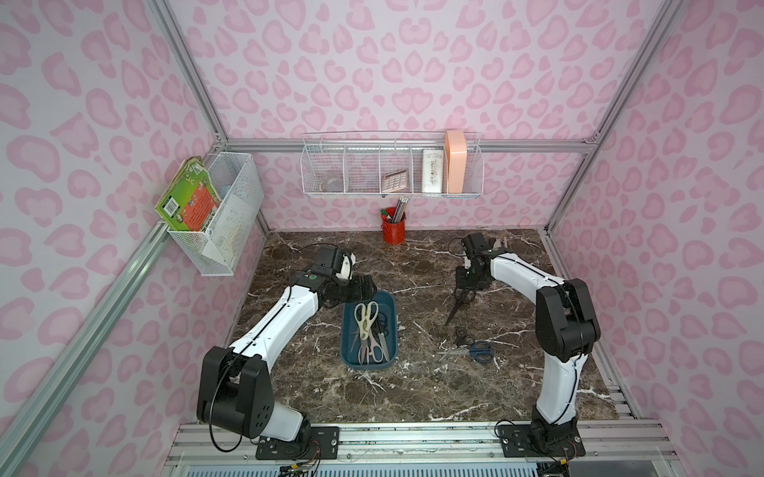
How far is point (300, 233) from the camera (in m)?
1.233
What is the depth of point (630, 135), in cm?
86.1
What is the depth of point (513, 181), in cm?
110.9
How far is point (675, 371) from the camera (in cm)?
73.9
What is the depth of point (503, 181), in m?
1.104
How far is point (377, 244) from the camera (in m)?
1.191
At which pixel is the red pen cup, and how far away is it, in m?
(392, 233), 1.174 m
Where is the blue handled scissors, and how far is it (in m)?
(464, 345), 0.916 m
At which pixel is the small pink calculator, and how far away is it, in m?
(394, 181), 0.961 m
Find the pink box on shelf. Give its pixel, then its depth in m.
(456, 148), 0.826 m
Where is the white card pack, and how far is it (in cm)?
(432, 160), 93.4 cm
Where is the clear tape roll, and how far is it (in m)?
(330, 185), 0.945 m
